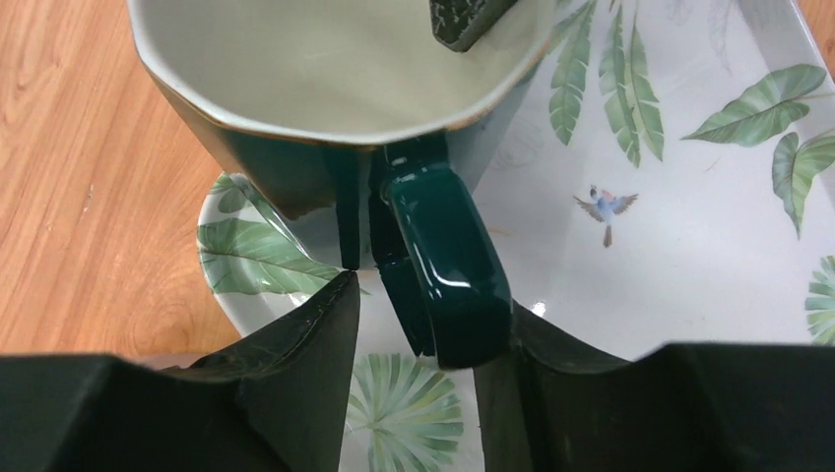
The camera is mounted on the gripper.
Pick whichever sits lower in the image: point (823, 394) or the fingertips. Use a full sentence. Point (823, 394) is lower in the image.
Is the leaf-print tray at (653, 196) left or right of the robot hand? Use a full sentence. Aligning the TCP with the leaf-print tray at (653, 196) requires a shift to the right.
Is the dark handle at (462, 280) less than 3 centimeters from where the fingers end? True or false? False.
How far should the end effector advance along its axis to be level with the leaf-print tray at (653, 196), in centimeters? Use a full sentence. Ignoring sideways offset, the leaf-print tray at (653, 196) is ahead of the fingertips along the gripper's axis by 7.2 centimeters.
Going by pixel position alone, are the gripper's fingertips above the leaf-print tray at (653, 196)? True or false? False.
